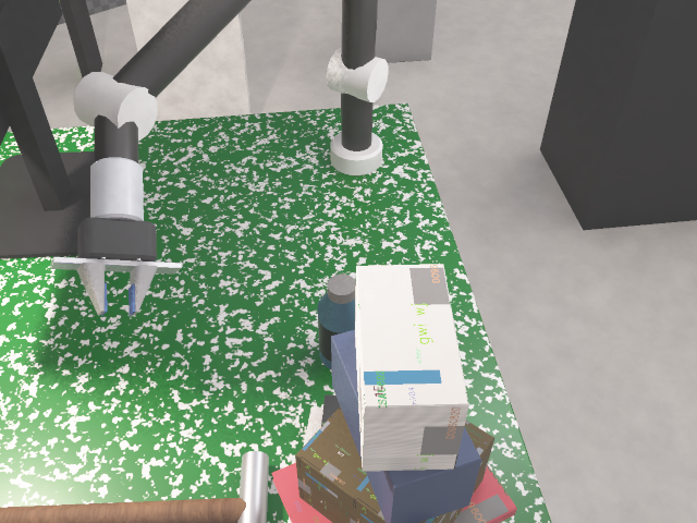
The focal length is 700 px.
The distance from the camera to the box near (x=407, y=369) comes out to 43.9 centimetres.
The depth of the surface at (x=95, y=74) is 74.0 centimetres.
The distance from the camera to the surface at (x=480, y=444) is 56.9 centimetres.
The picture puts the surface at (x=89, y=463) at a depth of 70.2 centimetres.
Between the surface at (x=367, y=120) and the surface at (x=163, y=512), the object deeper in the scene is the surface at (x=367, y=120).
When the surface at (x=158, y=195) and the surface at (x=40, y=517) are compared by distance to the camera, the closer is the surface at (x=40, y=517).
